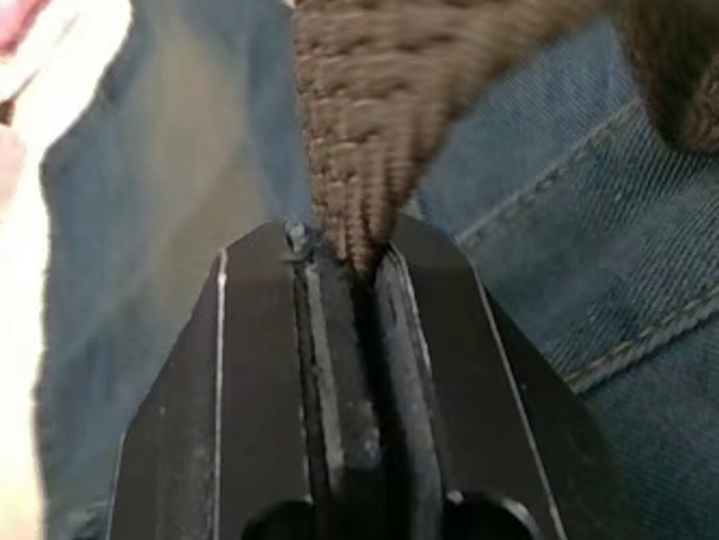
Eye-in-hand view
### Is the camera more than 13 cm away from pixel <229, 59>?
Yes

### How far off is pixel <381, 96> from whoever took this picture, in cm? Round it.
7 cm

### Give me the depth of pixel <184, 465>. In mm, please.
60 mm

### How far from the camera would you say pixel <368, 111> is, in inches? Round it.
3 in

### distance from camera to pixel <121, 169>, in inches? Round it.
15 in

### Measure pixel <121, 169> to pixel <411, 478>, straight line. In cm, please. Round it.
34 cm

